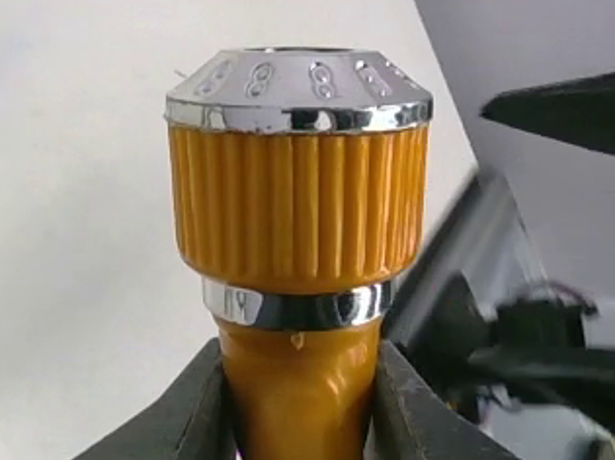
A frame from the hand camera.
Question: Please report the distance between the lens and the shiny orange faucet at (299, 205). Use millimeters. Leave out the unit.
Answer: 105

Question: Please report the distance between the lens and the spot at pixel (61, 318). Use millimeters. Leave out the unit.
Answer: 386

Question: Please report the distance between the lens and the spot at pixel (514, 429). Use millimeters. Leave out the unit.
Answer: 795

Question: Please report the distance between the lens and the spot at pixel (227, 43). Use millimeters. Leave out the unit.
Answer: 543

Question: Please report the distance between the lens and the spot at pixel (610, 273). Use millimeters. Leave out the unit.
Answer: 929

Question: Please report the distance between the lens and the spot at pixel (204, 145). Use millimeters. Leave out the unit.
Answer: 107

